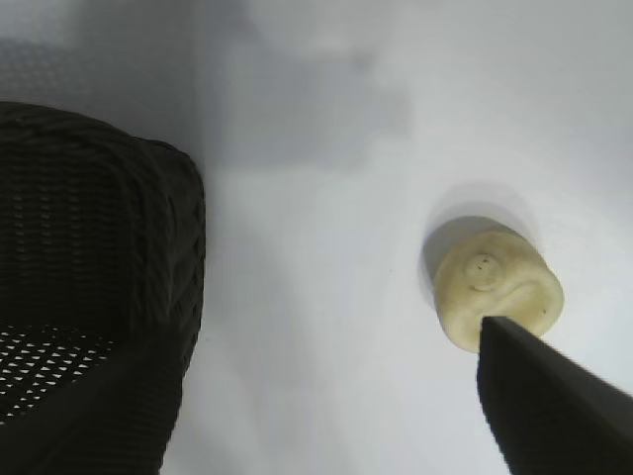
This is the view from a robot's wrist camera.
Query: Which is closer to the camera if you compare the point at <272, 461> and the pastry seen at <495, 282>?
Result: the pastry seen at <495, 282>
